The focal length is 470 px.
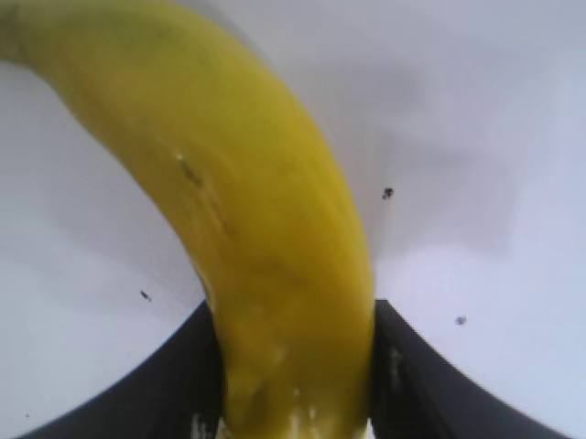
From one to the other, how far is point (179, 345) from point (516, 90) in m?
0.097

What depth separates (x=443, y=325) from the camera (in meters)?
0.134

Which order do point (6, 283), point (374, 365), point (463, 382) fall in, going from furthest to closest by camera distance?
point (6, 283)
point (374, 365)
point (463, 382)

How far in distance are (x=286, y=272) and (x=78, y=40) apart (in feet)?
0.195

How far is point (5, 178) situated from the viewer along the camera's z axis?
12.0 centimetres

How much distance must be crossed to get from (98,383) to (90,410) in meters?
0.077

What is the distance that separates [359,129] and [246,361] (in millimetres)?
62

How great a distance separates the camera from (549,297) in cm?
13.2

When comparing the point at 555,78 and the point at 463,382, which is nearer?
the point at 463,382

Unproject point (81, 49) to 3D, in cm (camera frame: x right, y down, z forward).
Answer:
(-4.1, -3.0, 9.0)

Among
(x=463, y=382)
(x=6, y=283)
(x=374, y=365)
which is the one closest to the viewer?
(x=463, y=382)

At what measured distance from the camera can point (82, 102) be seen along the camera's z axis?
9.1 centimetres

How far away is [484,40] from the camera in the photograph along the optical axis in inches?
4.40

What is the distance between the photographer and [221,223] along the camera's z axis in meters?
0.083

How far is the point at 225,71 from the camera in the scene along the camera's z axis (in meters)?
0.086

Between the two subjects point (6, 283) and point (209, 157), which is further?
point (6, 283)

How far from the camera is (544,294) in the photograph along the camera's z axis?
13.1cm

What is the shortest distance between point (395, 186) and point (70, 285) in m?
0.092

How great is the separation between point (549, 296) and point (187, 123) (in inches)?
4.30

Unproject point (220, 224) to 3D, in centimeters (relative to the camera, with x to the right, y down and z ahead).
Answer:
(-1.4, 0.3, 8.4)

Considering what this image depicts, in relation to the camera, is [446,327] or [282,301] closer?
[282,301]

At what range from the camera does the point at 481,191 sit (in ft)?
0.402

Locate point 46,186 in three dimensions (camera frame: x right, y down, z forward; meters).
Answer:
(-0.064, -0.006, 0.121)
